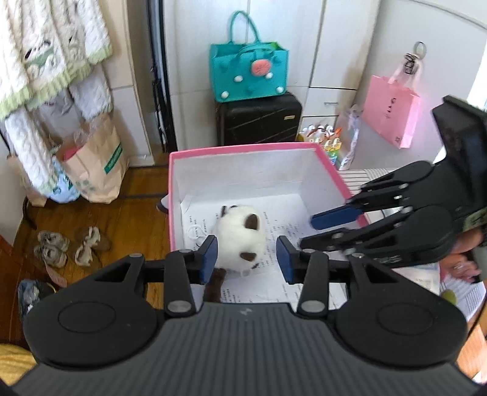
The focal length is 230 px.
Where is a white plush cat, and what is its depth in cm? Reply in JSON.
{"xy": [240, 241], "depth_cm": 24.9}
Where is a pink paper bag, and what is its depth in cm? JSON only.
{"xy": [391, 111], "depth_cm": 84.9}
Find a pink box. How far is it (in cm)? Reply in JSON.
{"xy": [243, 149], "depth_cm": 29.4}
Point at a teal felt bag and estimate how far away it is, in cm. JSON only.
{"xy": [248, 73], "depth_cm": 76.8}
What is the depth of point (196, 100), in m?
0.984
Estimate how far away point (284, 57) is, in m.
0.753
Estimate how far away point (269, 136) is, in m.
0.959
